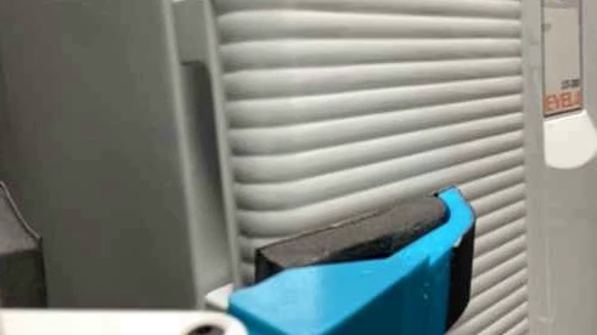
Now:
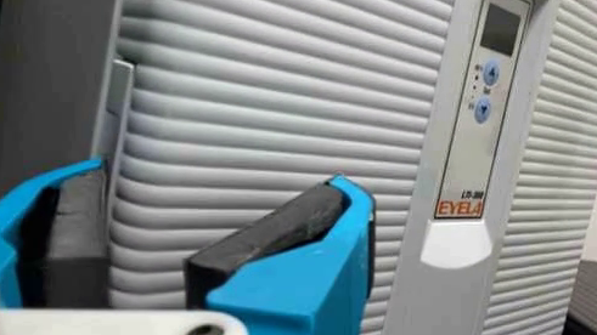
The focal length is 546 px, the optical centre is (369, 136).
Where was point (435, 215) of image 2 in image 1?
[545, 113]
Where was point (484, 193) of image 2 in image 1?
[580, 80]
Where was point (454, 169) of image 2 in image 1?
[550, 59]
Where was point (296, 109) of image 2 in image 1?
[396, 10]
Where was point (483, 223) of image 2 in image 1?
[585, 114]
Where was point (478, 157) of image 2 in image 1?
[568, 39]
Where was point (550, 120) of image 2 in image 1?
out of view
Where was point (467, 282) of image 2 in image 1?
[586, 180]
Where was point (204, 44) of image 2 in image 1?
out of view
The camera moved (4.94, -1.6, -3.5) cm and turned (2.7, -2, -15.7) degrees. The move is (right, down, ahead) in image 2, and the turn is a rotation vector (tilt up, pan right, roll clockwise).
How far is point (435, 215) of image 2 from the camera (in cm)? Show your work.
In image 1: (545, 113)
Lens distortion: small
Corrected for the turn = (545, 113) rotated by (-2.7, 2, 15.7) degrees = (562, 190)
Disparity in x = 562 - 435 = 127 px
Pixels from centre = 562 - 369 = 193 px
Depth = (focal length × move right - pixels from centre × move ahead) / disparity = (546 × 4.94 - 193 × (-3.5)) / 127 = (2697.24 - (-675.5)) / 127 = 3372.74 / 127 = 26.6 cm
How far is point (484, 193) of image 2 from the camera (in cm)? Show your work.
In image 1: (580, 80)
Lens distortion: small
Corrected for the turn = (580, 80) rotated by (-2.7, 2, 15.7) degrees = (606, 167)
Disparity in x = 606 - 484 = 122 px
Pixels from centre = 606 - 369 = 237 px
Depth = (focal length × move right - pixels from centre × move ahead) / disparity = (546 × 4.94 - 237 × (-3.5)) / 122 = (2697.24 - (-829.5)) / 122 = 3526.74 / 122 = 28.9 cm
